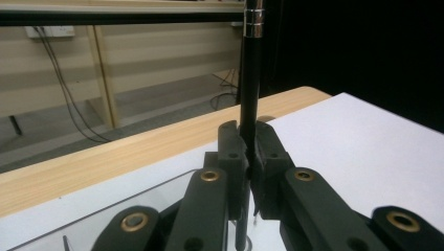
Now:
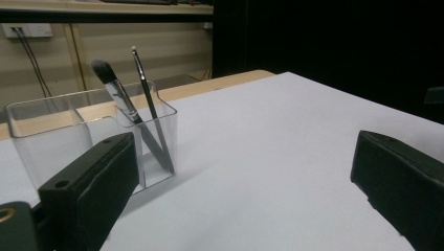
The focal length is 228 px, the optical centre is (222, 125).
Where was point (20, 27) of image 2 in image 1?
[42, 27]
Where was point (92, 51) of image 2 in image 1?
[115, 51]
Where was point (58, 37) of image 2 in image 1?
[80, 36]
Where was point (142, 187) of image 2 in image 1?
out of view
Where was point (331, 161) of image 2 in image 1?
out of view
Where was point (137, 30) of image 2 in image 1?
[162, 28]
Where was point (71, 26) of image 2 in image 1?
[94, 25]
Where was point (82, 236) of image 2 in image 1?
on the gripper
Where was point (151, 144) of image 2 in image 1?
out of view
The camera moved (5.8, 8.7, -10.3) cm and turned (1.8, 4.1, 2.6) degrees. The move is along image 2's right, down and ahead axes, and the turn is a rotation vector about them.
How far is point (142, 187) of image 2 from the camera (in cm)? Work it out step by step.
In image 1: out of view, so can't triangulate
Depth ~ 24.4 cm
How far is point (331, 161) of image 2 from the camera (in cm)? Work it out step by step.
In image 1: out of view, so can't triangulate
Depth ~ 33.0 cm
